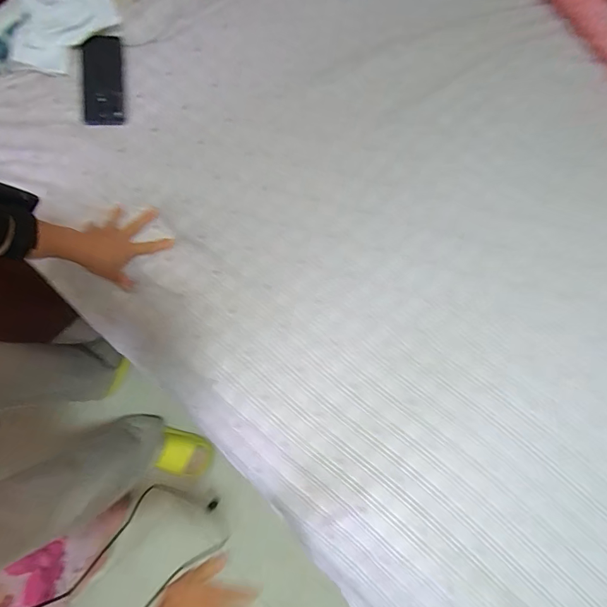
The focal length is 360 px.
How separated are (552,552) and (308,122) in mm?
762

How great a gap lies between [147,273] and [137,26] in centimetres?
47.6

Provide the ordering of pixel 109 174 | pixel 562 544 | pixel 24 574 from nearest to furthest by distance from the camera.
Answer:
1. pixel 562 544
2. pixel 109 174
3. pixel 24 574

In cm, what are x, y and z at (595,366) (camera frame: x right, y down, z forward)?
(43.8, 9.5, 52.9)

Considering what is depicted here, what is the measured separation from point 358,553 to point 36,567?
0.744 m

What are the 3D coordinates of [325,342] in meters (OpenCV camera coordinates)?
(0.035, 0.061, 0.561)

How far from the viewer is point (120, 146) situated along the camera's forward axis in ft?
2.122

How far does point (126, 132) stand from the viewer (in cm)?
64.9

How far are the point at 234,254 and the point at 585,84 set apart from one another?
2.288ft

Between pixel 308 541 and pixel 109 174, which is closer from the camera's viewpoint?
pixel 308 541

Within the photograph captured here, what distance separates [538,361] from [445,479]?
0.226 m

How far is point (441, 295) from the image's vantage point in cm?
57.4

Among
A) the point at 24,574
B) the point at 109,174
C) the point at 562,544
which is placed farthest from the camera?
the point at 24,574

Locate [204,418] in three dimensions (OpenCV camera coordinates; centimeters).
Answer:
(-16.1, 18.7, 58.5)

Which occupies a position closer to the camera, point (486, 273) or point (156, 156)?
point (486, 273)

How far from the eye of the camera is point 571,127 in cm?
63.2

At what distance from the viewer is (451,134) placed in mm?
630

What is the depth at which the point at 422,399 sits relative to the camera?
53.9cm

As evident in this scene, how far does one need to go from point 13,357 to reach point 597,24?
3.938 feet

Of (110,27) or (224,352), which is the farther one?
(110,27)

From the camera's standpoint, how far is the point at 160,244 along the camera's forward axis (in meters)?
0.610

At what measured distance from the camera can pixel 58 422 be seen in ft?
3.049

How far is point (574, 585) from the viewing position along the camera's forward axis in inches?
18.10
